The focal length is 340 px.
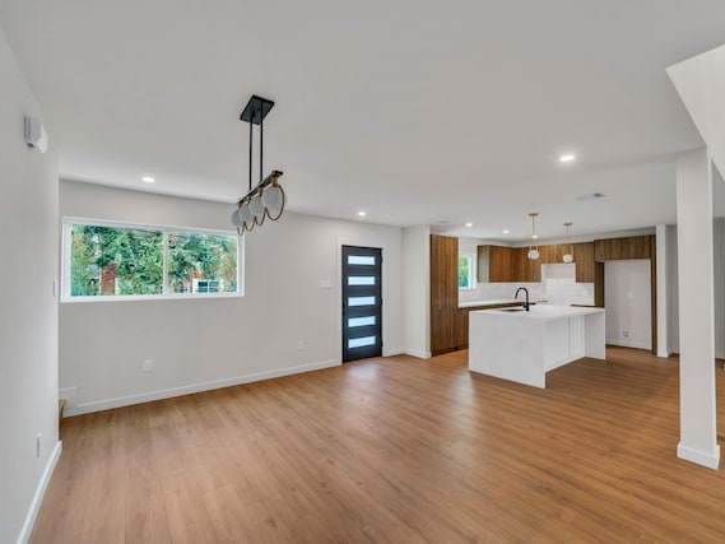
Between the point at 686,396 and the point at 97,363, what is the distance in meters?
5.42

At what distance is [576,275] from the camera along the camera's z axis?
695cm

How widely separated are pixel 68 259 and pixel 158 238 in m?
0.85

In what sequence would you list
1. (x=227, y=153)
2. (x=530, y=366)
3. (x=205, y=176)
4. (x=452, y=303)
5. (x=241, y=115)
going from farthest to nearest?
(x=452, y=303), (x=530, y=366), (x=205, y=176), (x=227, y=153), (x=241, y=115)

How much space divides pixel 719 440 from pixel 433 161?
3460mm

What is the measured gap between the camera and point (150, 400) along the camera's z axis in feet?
13.1

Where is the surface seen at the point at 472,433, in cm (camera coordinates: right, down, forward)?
(100, 147, 300)

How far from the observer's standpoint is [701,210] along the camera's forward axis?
2346mm

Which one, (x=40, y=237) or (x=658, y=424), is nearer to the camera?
(x=40, y=237)

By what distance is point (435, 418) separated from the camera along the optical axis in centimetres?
335

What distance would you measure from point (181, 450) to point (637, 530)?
3215 millimetres

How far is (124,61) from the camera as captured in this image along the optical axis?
161 cm

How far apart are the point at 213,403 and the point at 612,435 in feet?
13.3

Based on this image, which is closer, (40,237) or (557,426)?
(40,237)

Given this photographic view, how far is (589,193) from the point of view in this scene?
12.0 feet

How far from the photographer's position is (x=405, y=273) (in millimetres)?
6389

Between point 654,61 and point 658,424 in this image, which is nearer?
point 654,61

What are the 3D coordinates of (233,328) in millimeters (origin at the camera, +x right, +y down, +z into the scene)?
(-1684, 742, 4540)

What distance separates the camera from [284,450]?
9.24 feet

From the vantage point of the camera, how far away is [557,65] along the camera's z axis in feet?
4.95

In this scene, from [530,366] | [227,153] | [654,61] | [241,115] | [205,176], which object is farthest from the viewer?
[530,366]

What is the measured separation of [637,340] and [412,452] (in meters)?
6.46

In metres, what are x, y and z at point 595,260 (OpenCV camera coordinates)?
(4.83, -0.23, 6.68)
